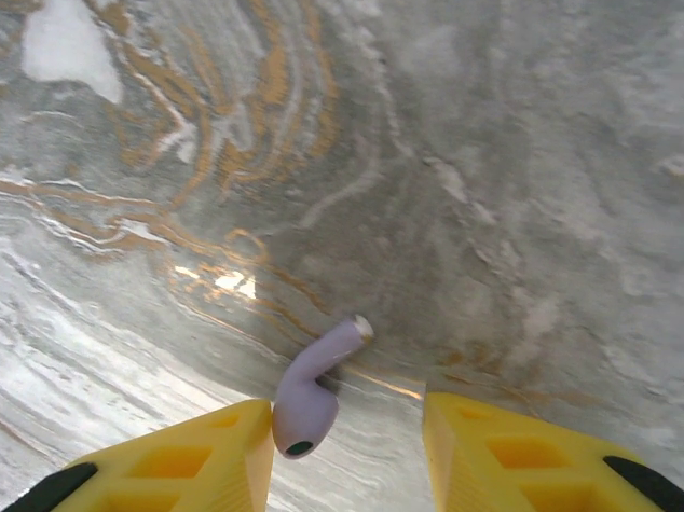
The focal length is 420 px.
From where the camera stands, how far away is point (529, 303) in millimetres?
80

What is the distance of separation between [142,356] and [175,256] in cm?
3.1

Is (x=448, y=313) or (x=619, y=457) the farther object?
(x=448, y=313)

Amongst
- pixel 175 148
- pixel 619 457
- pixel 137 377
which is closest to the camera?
pixel 619 457

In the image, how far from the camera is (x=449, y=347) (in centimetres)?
8.7

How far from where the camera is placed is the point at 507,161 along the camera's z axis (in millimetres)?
72

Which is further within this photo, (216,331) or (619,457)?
(216,331)

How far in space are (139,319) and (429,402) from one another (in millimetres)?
70

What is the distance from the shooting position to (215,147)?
0.082 metres

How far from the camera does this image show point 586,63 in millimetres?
65

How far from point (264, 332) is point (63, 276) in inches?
2.03

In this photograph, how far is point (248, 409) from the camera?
0.276 feet

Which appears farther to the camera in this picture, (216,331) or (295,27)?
(216,331)

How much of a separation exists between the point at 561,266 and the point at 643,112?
2.8 centimetres

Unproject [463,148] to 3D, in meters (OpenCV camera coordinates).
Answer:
(0.021, -0.019, 0.073)

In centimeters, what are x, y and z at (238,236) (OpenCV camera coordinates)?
(-2.1, -0.4, 8.8)

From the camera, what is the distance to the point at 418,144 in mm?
74

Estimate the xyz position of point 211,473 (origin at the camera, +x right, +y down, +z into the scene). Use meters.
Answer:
(-0.019, 0.032, 0.062)

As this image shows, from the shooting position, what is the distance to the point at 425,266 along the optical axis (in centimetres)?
8.2

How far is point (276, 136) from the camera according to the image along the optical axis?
79mm

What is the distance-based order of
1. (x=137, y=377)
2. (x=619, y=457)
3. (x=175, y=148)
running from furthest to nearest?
(x=137, y=377) → (x=175, y=148) → (x=619, y=457)
